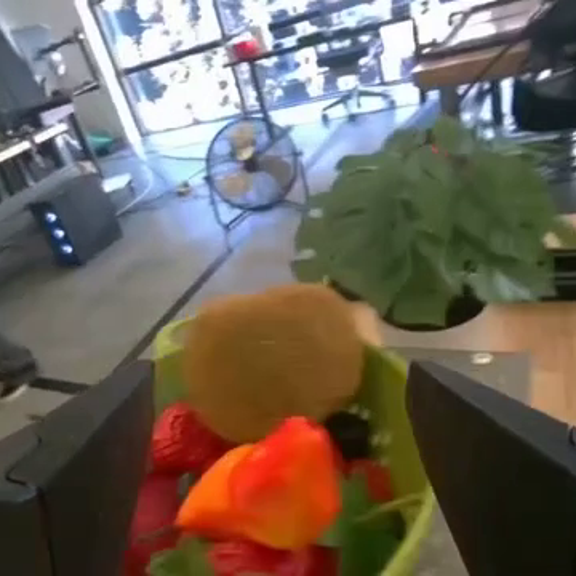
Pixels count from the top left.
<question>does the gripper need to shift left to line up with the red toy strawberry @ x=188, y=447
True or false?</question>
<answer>True.</answer>
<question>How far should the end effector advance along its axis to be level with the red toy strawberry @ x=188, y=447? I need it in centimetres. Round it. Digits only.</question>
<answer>6</answer>
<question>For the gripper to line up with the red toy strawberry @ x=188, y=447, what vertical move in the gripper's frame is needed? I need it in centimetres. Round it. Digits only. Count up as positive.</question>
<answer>-6</answer>
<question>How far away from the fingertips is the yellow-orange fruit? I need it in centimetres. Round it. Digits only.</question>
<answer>7</answer>
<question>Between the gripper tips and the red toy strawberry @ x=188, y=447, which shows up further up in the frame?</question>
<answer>The gripper tips.</answer>
